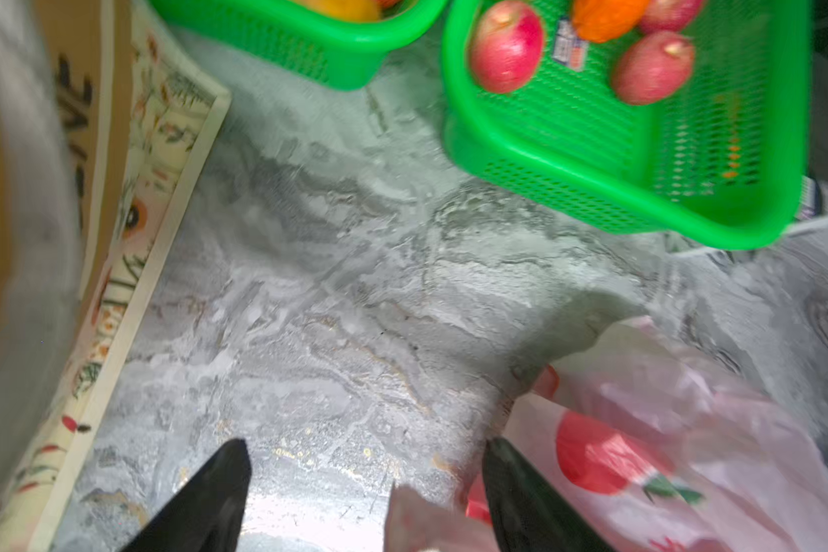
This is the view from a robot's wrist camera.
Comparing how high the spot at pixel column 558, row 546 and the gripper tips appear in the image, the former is lower.
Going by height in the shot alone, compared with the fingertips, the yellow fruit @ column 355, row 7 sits higher.
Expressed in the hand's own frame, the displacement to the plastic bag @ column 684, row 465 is 17 cm right, 8 cm down and 5 cm forward.
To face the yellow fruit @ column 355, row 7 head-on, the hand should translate 1 cm left and 14 cm up.
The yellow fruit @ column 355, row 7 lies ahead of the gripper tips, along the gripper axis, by 24 cm.
